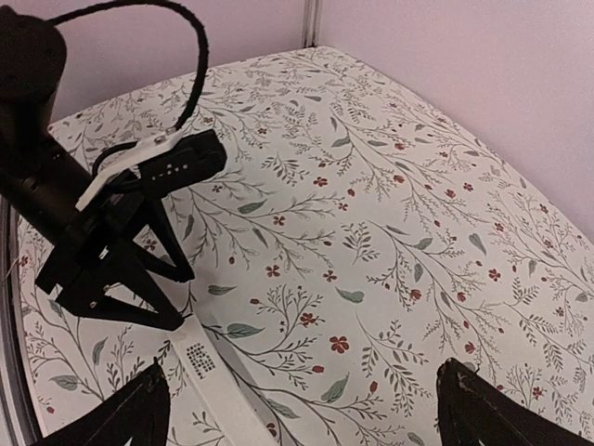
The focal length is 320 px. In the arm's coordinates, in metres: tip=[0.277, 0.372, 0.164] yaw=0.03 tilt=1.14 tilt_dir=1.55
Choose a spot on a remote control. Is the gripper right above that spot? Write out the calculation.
Remote control: at (209, 372)
Where the gripper would land: (285, 418)
Offset right in the image ≈ -0.057 m
Offset up in the image ≈ 0.031 m
Image right, in the arm's axes = (cos(yaw), sin(yaw)) = (cos(0.03), sin(0.03)) = (1.000, 0.030)
Image up, in the arm's axes = (-sin(yaw), cos(yaw)) = (-0.030, 1.000)
Move = offset right × image right + offset up × image up = -0.057 × (1.000, 0.030) + 0.031 × (-0.030, 1.000) = (-0.058, 0.029) m
New position = tip + move = (0.277, 0.372) + (-0.058, 0.029) = (0.219, 0.401) m
Distance to move = √((-0.058)² + 0.029²) = 0.065 m
Lined up (within 0.02 m)? 0.065 ≥ 0.02, so no
